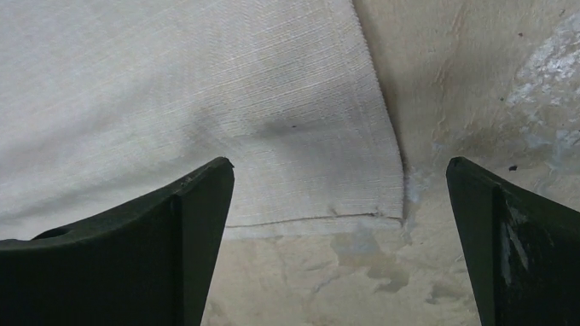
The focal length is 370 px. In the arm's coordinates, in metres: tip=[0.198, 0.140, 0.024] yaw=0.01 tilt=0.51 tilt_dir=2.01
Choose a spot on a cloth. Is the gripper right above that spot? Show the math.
Cloth: at (172, 50)
Where the gripper would land: (349, 144)
Error right in the picture: about -0.079 m
Error up in the picture: about 0.040 m
Picture right, in the arm's axes = (cos(yaw), sin(yaw)) = (cos(0.01), sin(0.01)) = (1.000, 0.010)
Picture up, in the arm's axes = (-sin(yaw), cos(yaw)) = (-0.010, 1.000)
Move = error right * picture right + error up * picture up = -0.079 * (1.000, 0.010) + 0.040 * (-0.010, 1.000) = (-0.079, 0.039) m
New position = tip + move = (0.198, 0.140) + (-0.079, 0.039) = (0.119, 0.179) m
Distance to move = sqrt((-0.079)^2 + 0.039^2) = 0.088 m
Lined up (within 0.02 m)? 0.088 >= 0.02, so no
